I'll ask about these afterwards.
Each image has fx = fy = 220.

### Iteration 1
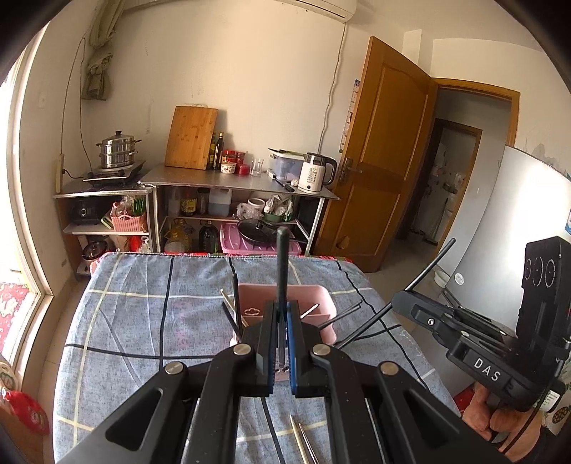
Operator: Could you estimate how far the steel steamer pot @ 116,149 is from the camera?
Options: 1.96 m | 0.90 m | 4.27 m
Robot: 0.90 m
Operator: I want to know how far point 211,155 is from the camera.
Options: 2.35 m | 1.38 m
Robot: 1.38 m
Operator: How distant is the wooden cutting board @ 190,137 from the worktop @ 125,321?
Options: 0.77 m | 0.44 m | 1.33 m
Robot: 1.33 m

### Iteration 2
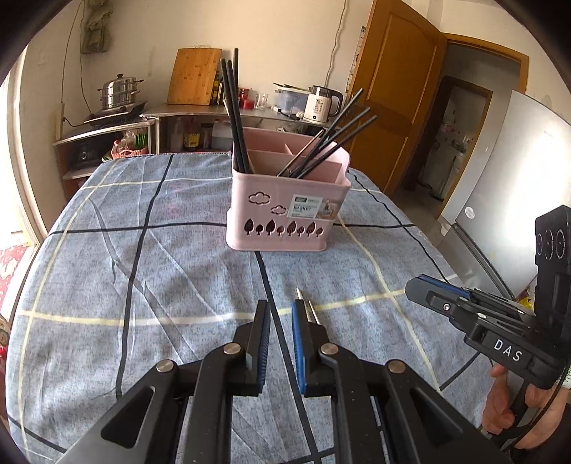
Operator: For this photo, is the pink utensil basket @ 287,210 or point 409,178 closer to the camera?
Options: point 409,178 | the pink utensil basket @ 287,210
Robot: the pink utensil basket @ 287,210

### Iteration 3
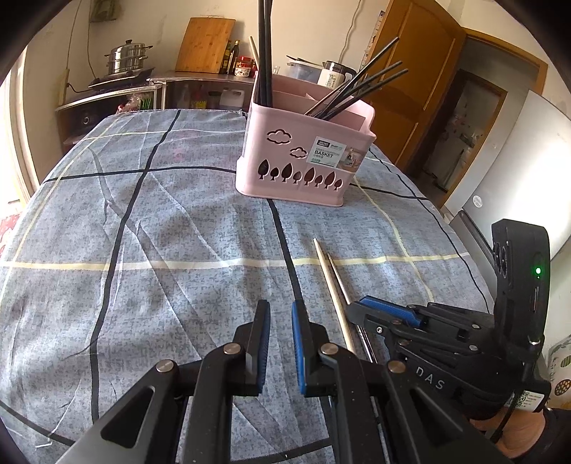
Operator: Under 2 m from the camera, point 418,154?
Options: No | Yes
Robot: No
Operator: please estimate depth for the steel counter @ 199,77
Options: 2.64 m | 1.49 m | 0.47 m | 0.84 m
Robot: 0.84 m
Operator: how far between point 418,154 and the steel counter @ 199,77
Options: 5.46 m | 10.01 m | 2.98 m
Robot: 2.98 m
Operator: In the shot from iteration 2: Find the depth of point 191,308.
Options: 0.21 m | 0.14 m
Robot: 0.21 m
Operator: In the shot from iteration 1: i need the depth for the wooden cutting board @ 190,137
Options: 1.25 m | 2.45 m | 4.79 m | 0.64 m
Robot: 1.25 m

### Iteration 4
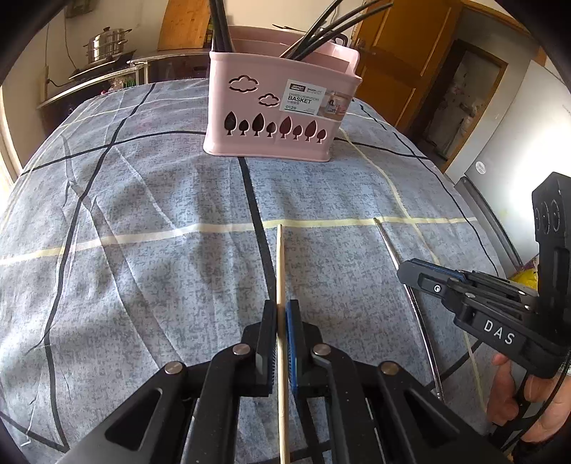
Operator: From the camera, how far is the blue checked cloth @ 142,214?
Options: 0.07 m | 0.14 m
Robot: 0.14 m
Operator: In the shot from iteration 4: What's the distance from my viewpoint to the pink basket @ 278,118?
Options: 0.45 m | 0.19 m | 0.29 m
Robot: 0.19 m
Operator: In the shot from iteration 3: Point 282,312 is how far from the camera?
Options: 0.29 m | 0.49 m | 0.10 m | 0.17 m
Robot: 0.17 m
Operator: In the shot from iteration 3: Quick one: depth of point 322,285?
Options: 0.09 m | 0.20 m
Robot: 0.20 m
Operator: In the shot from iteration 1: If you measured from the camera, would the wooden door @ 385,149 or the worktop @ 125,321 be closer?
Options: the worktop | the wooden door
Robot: the worktop
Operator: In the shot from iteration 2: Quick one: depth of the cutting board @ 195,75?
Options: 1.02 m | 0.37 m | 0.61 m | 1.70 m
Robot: 1.02 m
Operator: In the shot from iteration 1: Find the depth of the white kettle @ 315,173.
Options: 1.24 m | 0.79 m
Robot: 1.24 m
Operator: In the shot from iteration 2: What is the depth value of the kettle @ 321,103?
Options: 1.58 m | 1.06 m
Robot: 1.06 m
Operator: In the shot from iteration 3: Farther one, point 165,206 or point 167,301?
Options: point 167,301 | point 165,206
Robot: point 165,206
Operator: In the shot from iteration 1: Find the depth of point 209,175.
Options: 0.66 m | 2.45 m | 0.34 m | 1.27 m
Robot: 1.27 m
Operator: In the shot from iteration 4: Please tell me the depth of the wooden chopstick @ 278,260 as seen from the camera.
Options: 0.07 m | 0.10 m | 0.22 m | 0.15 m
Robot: 0.15 m
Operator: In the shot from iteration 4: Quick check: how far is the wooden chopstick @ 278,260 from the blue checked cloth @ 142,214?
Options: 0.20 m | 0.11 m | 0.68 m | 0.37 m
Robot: 0.11 m
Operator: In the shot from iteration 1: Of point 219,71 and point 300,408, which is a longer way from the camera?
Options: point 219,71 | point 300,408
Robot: point 219,71
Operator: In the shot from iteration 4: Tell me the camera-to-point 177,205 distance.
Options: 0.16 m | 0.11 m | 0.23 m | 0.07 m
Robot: 0.16 m
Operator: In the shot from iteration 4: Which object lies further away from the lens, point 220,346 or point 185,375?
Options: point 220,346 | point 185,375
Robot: point 220,346
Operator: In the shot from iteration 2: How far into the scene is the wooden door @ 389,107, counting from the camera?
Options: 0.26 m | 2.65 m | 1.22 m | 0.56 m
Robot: 1.22 m
